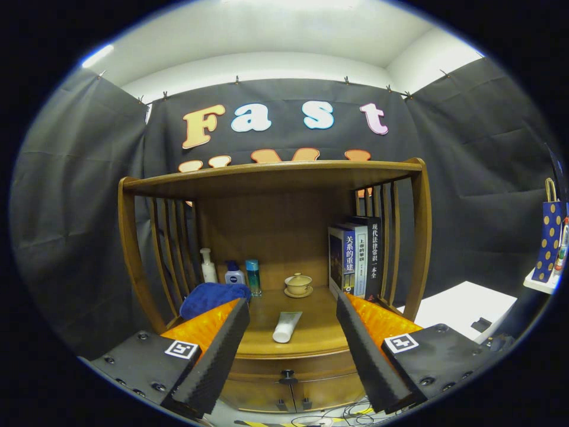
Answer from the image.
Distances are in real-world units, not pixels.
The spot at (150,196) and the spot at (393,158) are 51.2 in apart.
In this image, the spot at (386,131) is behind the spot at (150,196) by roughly 27.3 in.
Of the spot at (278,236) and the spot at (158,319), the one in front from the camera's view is the spot at (158,319).
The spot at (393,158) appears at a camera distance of 42.6 in.
